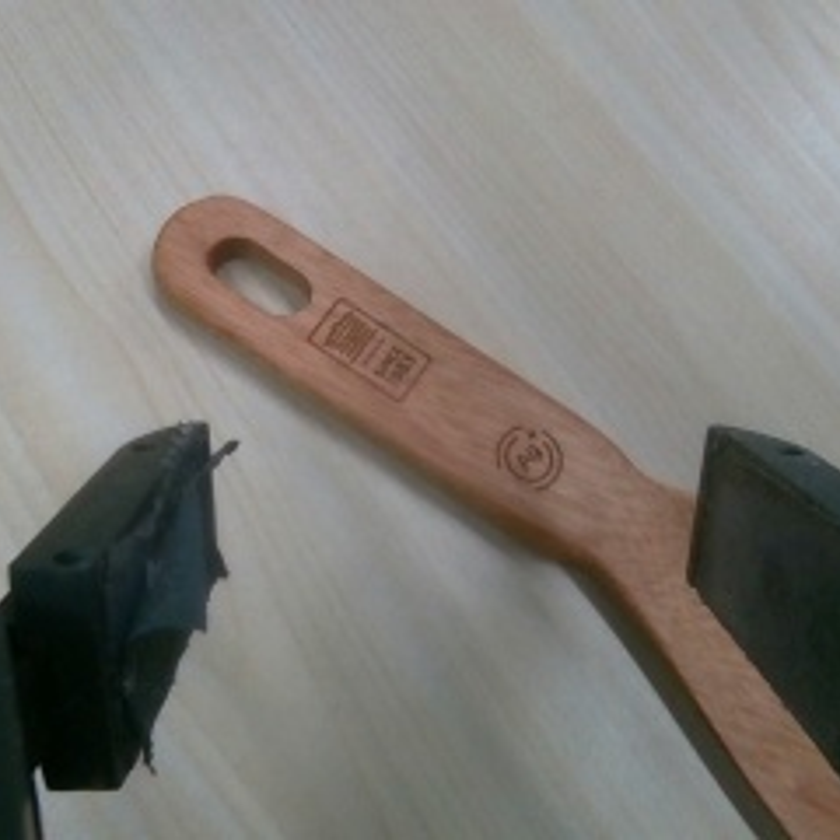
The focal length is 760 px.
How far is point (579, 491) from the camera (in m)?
0.14
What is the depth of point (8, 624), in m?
0.06
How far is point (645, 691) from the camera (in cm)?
13.4
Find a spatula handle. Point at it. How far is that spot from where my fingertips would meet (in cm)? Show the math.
Where the fingertips would meet: pixel (443, 464), depth: about 11.2 cm
Spatula handle: pixel (414, 376), depth: about 13.9 cm
Forward = object depth - fingertip depth = 13.9 - 11.2 = 2.7 cm
Right of the fingertips: about -0.3 cm
Down from the fingertips: about -1.4 cm
Distance = sqrt(forward^2 + right^2 + down^2) = sqrt(2.7^2 + (-0.3)^2 + (-1.4)^2) = 3.1 cm
